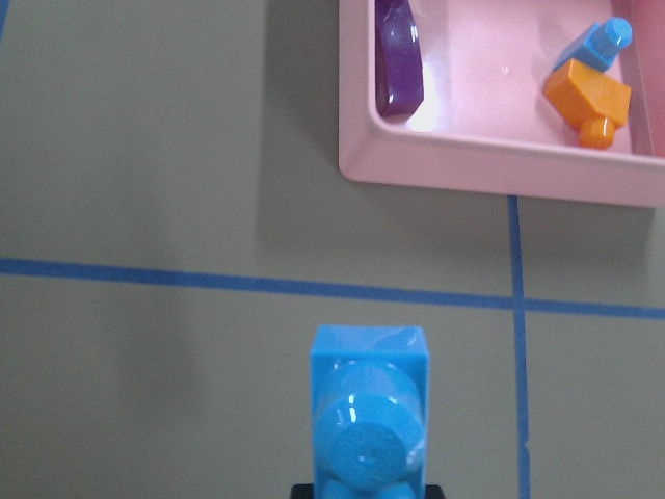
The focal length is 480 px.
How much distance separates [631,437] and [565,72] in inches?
11.94

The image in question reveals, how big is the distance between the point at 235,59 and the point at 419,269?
0.706 ft

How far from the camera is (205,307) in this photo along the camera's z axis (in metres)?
0.33

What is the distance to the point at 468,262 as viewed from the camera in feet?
1.26

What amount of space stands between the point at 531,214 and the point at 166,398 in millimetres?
315

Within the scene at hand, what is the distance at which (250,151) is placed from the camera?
361 millimetres

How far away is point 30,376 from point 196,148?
0.606ft

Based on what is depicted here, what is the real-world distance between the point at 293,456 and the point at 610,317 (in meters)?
0.28

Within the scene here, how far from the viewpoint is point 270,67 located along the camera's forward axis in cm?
37.8

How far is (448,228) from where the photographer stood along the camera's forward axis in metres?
0.39

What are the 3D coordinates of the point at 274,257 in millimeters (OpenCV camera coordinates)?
(-42, 4, 349)

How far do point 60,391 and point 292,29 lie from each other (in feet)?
1.02

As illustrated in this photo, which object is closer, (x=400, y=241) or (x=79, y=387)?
(x=79, y=387)

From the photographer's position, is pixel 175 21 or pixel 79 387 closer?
pixel 79 387

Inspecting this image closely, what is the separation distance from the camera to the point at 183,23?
0.37 meters

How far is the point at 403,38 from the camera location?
0.36m

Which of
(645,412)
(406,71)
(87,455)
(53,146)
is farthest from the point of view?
(645,412)

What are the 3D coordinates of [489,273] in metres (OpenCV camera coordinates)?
(0.125, 0.017, 0.386)

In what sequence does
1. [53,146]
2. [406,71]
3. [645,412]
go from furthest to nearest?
1. [645,412]
2. [406,71]
3. [53,146]

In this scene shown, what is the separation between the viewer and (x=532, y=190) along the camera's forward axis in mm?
392

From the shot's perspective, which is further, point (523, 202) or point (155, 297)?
point (523, 202)

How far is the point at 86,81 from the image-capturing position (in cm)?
34.3

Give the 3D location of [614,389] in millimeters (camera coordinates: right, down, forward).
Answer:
(229, 111, 392)
